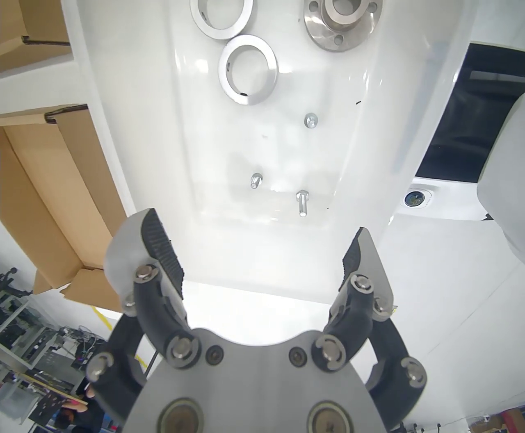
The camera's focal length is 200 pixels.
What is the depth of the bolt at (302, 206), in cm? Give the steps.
Physical size ~ 3.2 cm
Opposite edges: (302, 190), (302, 217)
Size in the image = 217 - 190 = 27 px
Distance from the camera = focal length * physical size / size in the image = 200 * 3.2 / 27 = 23.7 cm
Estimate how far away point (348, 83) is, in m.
0.162
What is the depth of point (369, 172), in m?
0.201
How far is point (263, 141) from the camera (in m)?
0.202
